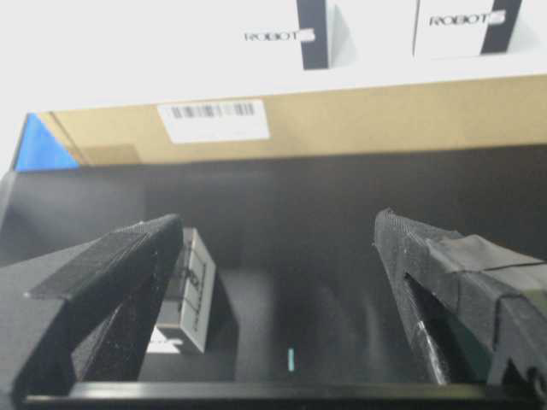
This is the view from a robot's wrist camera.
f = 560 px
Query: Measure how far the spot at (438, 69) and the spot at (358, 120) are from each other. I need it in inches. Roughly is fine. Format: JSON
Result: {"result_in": 3}
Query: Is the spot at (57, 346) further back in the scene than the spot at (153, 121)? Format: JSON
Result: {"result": false}
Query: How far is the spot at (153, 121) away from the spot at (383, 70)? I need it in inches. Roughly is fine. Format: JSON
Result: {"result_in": 6}
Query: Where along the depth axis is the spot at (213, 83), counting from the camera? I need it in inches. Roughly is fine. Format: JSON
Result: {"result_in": 12}
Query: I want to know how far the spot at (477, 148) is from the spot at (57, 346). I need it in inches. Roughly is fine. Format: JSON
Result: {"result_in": 14}
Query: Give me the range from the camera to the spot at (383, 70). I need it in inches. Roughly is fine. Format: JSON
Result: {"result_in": 12}
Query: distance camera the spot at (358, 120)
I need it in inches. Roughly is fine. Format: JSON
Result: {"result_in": 14}
